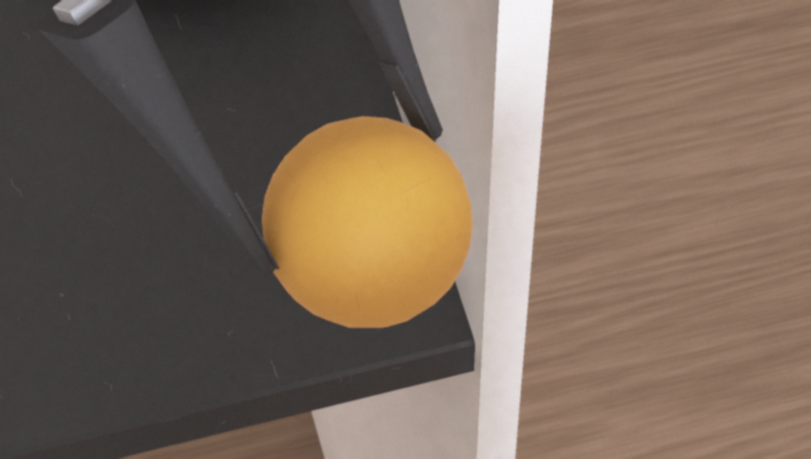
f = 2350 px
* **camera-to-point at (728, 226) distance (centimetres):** 220.0
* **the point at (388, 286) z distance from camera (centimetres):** 82.9
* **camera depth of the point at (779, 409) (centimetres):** 210.0
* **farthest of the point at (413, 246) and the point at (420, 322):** point at (420, 322)
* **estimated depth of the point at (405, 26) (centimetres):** 84.7
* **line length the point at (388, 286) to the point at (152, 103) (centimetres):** 10.8
